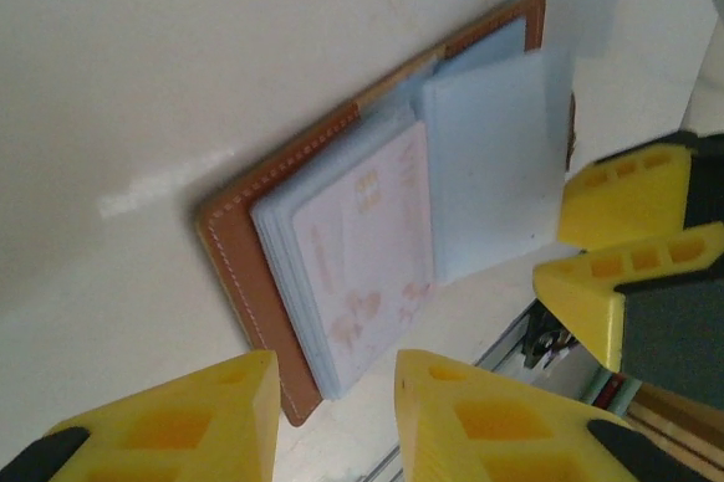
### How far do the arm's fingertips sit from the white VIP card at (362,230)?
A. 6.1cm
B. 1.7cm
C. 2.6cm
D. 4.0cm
A

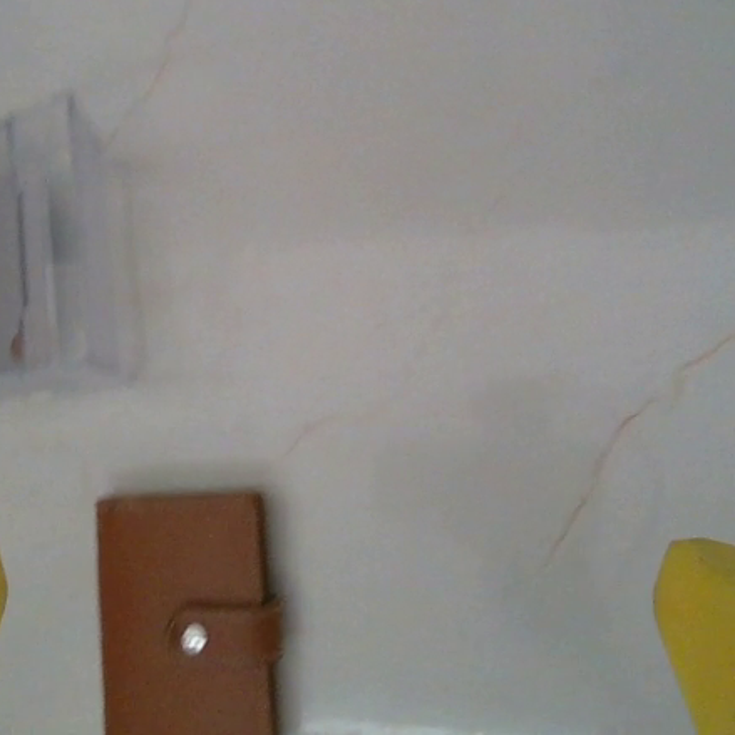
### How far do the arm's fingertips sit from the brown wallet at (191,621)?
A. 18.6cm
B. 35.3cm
A

